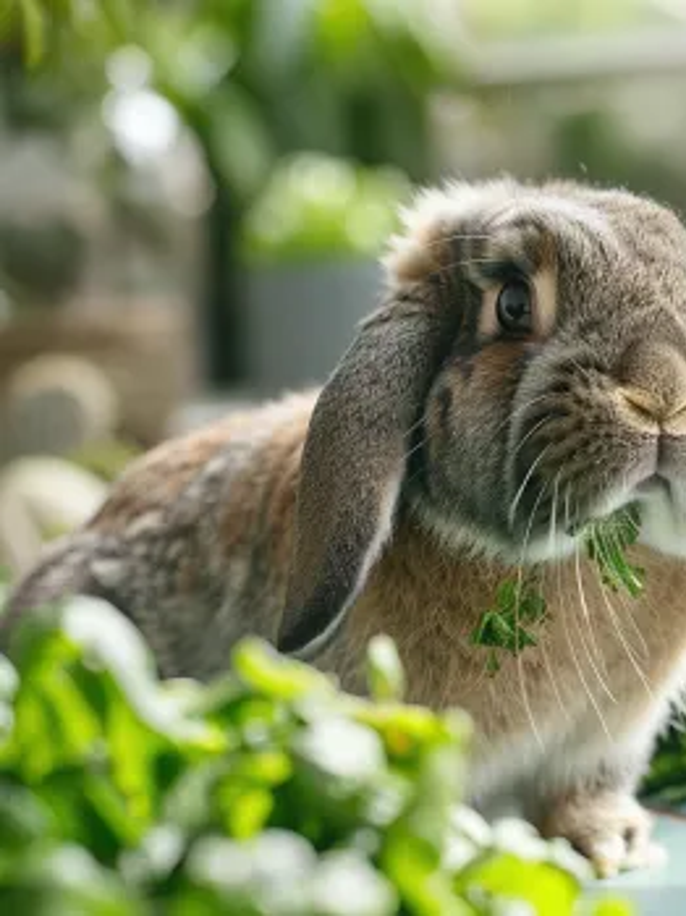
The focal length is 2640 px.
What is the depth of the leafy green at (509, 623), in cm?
71.3
